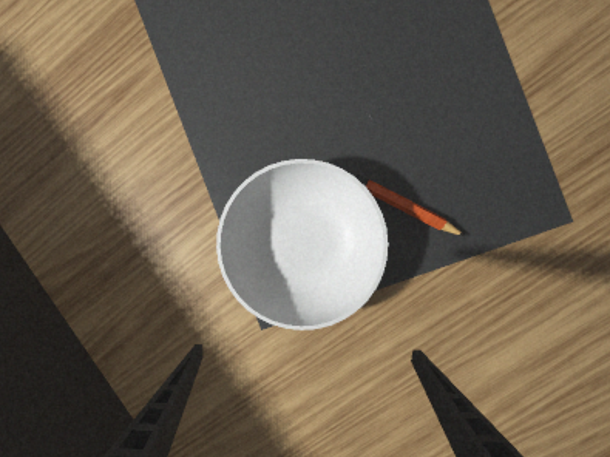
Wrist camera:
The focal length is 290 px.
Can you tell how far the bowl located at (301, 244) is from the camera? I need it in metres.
about 0.26 m
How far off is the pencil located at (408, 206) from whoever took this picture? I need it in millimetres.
about 250 mm
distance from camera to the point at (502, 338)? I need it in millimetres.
about 258 mm
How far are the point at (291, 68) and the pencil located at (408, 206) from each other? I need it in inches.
about 6 in
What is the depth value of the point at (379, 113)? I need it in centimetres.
about 26 cm
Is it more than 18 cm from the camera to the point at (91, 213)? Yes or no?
yes
